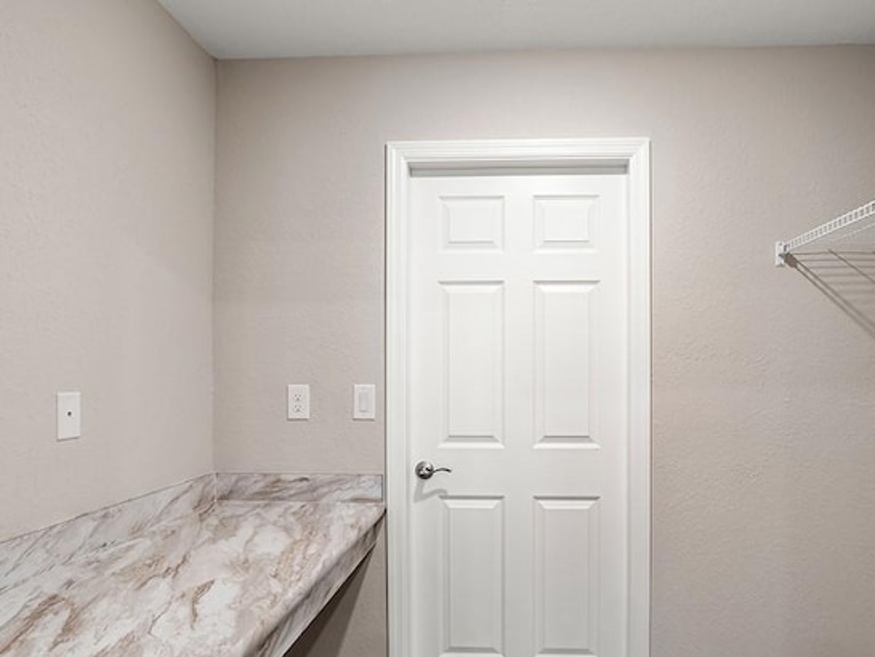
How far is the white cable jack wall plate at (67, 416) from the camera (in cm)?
158.3
